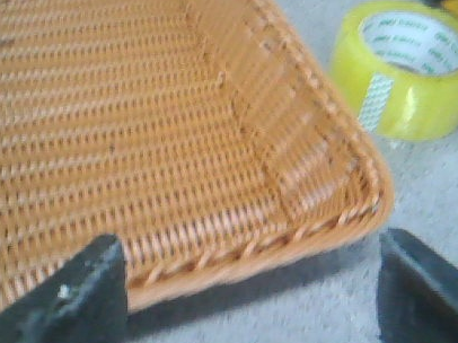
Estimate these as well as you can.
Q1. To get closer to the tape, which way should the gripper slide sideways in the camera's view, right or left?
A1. right

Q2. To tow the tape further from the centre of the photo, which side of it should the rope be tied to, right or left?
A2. right

